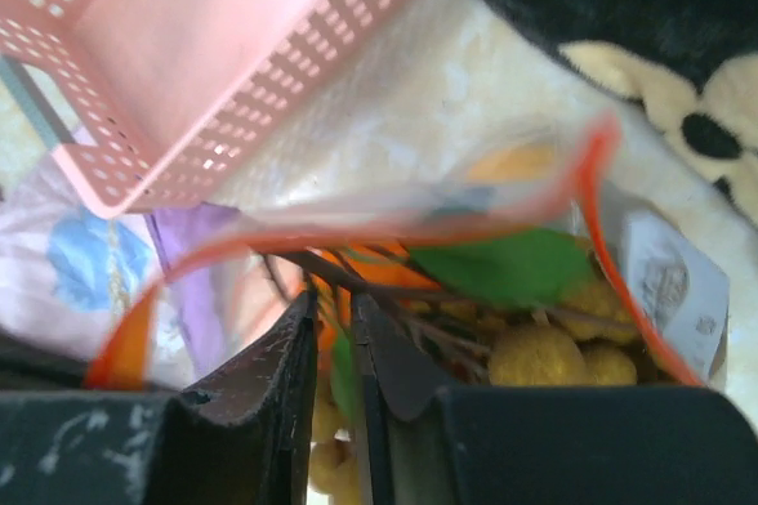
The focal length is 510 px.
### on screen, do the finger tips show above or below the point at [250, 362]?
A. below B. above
B. above

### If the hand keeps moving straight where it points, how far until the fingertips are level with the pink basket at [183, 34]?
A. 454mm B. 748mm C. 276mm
C. 276mm

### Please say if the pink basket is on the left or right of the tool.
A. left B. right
A. left

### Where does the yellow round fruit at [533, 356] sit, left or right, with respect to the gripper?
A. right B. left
A. right

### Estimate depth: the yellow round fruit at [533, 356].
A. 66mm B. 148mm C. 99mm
B. 148mm

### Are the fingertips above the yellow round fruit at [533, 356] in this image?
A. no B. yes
B. yes

